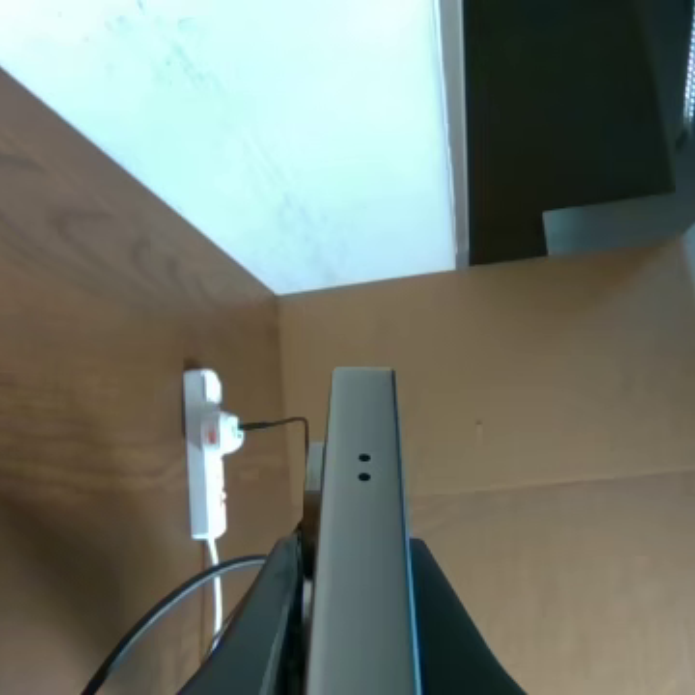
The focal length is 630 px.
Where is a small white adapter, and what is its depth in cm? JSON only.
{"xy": [209, 425], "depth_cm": 76.9}
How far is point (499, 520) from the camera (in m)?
1.09
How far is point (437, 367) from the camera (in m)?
1.16
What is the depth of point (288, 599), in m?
0.07
